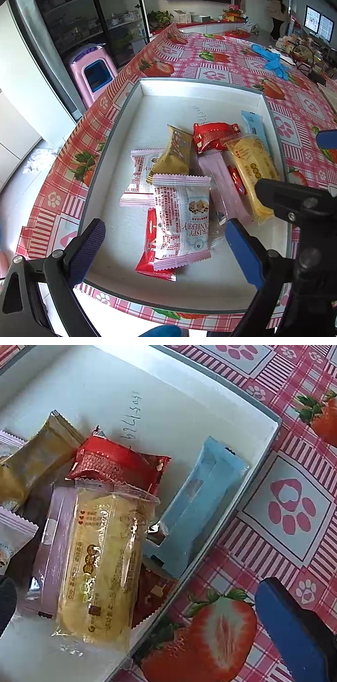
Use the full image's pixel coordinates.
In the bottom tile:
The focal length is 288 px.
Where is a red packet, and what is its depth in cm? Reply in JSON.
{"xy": [117, 460], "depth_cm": 17.8}
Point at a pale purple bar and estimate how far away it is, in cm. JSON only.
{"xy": [57, 545], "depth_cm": 17.4}
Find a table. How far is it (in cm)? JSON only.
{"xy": [316, 437], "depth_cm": 22.0}
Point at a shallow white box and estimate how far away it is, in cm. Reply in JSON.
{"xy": [165, 354], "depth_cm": 21.2}
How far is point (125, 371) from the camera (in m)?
0.237
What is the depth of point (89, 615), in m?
0.135
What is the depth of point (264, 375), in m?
0.245
